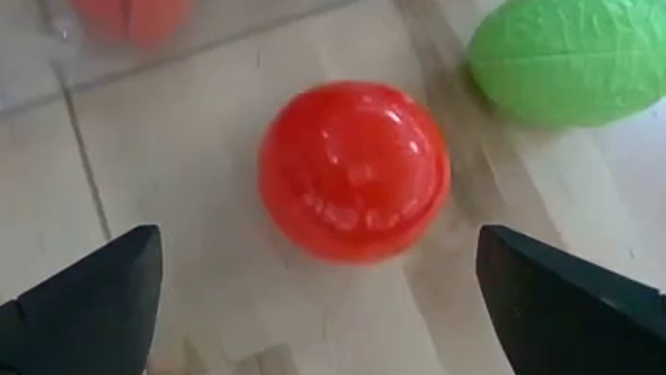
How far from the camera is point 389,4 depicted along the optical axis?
20.6 cm

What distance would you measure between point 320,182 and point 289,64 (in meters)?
0.061

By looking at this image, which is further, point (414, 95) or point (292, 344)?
point (414, 95)

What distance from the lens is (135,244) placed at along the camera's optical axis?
0.093 metres

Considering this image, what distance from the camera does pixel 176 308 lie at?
0.563ft

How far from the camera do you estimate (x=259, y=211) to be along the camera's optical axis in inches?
7.19

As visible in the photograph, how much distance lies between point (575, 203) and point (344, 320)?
0.095 m

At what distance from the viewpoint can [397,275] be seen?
0.622ft

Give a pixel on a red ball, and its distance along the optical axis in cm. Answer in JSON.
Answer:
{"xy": [356, 173], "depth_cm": 15.0}

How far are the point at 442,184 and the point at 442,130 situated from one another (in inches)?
1.91

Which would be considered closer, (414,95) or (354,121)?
(354,121)

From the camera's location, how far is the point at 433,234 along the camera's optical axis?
0.195m

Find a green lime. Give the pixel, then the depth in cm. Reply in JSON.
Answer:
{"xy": [582, 50], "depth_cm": 17.1}

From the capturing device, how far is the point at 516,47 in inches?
6.95

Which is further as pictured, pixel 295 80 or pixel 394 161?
pixel 295 80

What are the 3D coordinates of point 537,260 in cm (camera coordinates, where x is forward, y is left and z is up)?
(9.3, -3.2, -1.1)

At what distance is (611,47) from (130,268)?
0.499 ft

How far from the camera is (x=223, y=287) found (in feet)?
0.577

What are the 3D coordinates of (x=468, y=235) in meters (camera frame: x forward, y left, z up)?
(0.198, -0.046, -0.016)
